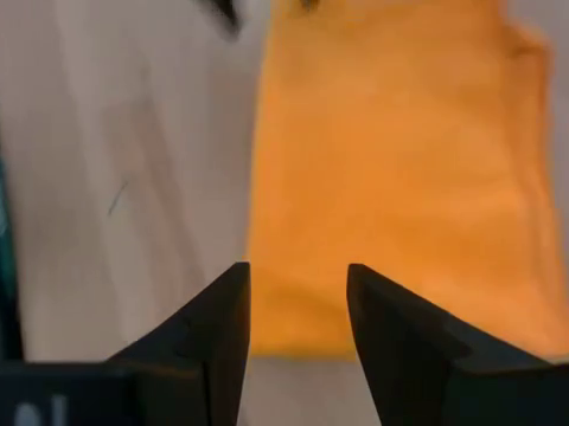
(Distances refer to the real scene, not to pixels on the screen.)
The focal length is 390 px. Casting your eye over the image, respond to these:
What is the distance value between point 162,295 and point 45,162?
0.352 ft

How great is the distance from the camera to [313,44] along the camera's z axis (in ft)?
0.772

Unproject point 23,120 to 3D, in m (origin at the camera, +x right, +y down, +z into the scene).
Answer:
(-0.159, -0.057, 0.227)

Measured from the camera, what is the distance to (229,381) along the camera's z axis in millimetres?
70

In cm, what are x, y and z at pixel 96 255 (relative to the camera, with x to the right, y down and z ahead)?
(-10.1, 2.3, 20.3)

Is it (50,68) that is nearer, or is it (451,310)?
(451,310)

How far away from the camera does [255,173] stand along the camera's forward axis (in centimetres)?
21.5

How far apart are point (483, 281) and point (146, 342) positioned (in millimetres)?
179

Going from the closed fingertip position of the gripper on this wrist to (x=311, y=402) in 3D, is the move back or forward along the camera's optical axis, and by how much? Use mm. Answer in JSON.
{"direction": "forward", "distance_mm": 73}

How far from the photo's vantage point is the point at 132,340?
0.190m

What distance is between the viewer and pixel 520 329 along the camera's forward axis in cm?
18.4

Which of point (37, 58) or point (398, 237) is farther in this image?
point (37, 58)

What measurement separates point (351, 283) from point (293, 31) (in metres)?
0.188

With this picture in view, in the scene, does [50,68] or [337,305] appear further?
[50,68]

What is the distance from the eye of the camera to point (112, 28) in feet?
0.814

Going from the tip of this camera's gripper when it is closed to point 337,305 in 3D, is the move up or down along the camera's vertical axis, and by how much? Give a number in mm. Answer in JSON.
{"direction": "down", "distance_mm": 27}

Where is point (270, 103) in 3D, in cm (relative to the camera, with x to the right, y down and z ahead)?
(-0.8, -6.5, 22.8)

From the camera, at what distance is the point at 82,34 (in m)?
0.247

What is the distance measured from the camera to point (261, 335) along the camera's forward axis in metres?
0.189

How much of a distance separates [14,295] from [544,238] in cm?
27.5

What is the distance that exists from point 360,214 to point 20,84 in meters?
0.224

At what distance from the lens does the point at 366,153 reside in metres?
0.220

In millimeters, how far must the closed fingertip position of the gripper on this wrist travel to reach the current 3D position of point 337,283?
89

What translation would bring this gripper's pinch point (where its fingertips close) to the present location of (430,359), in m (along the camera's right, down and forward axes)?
(0.018, 0.006, -0.044)

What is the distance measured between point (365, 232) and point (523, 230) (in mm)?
78
